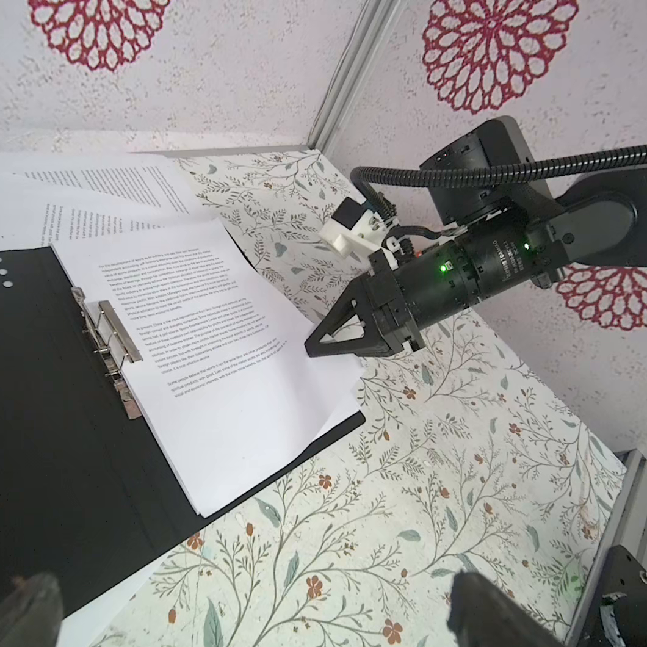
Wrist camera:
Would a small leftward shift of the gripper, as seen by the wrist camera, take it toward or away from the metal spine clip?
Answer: Toward.
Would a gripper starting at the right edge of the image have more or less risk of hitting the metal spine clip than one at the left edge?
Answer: Less.
